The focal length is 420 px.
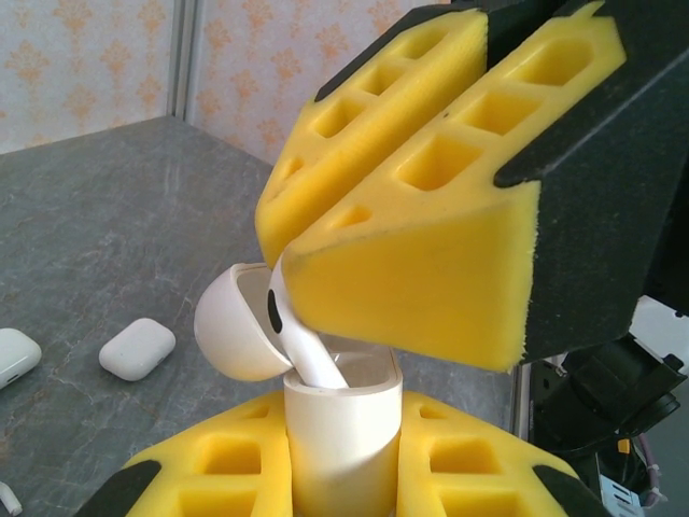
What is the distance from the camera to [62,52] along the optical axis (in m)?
0.587

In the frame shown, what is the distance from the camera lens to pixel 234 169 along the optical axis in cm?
70.4

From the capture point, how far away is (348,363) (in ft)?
0.276

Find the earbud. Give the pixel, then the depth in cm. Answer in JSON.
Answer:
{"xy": [313, 365], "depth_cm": 7.1}

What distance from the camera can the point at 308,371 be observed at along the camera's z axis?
7.0 centimetres

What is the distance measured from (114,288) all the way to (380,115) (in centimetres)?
42.7

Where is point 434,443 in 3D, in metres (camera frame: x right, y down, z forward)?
(0.016, 0.030, 0.069)

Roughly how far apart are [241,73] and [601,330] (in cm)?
80.2

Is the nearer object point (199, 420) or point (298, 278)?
point (298, 278)

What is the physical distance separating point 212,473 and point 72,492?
0.957ft

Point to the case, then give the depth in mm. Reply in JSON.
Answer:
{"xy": [341, 458], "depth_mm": 67}

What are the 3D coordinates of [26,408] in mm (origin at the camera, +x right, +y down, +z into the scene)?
(-235, 112, 315)

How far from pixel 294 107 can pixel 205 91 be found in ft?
0.632

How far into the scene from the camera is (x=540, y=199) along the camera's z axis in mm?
51

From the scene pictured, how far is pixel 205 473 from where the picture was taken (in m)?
0.068

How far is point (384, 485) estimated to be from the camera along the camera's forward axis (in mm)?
70

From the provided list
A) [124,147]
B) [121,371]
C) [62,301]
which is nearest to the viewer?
[121,371]

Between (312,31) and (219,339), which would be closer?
(219,339)

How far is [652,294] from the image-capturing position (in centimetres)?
9.7
